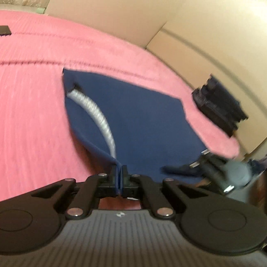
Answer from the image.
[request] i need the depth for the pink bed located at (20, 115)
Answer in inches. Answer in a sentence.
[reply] The depth of the pink bed located at (20, 115) is 7 in.
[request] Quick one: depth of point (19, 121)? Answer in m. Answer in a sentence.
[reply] Along the camera's viewing axis, point (19, 121) is 0.16 m out.
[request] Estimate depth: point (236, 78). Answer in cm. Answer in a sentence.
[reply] Seen from the camera, point (236, 78) lies at a depth of 96 cm.
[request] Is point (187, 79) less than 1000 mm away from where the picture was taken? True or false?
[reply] False
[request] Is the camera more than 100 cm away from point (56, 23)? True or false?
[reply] False
